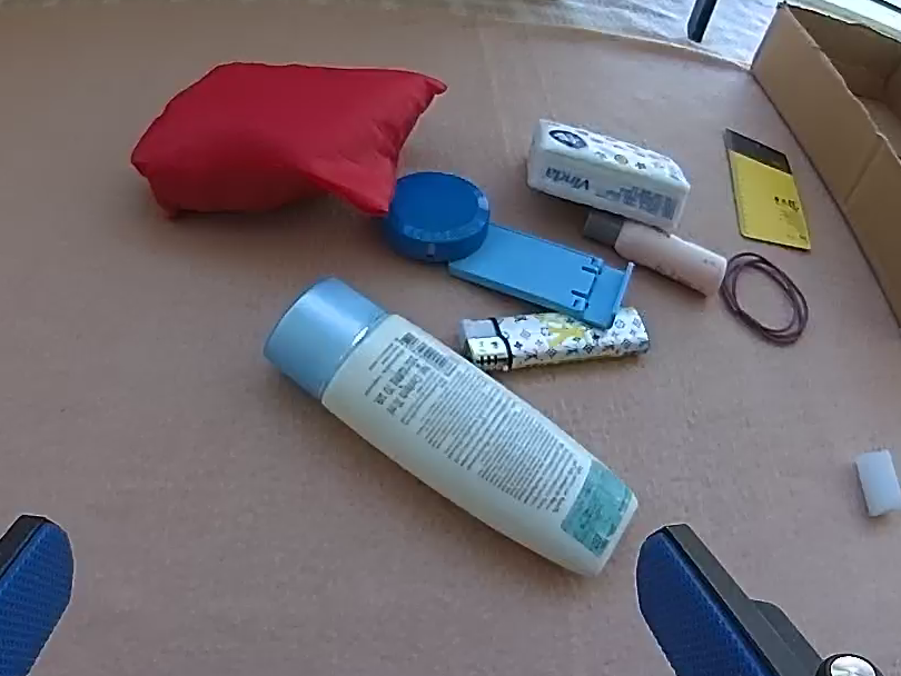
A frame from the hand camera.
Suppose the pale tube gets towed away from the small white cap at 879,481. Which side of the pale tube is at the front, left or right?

Left.

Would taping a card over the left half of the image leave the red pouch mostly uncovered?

No.

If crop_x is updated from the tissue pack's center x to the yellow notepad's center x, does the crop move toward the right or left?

Right.

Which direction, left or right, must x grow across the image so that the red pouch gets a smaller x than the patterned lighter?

Right.

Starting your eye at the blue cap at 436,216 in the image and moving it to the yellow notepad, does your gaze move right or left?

Right.

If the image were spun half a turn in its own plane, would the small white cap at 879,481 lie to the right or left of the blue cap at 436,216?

Left.

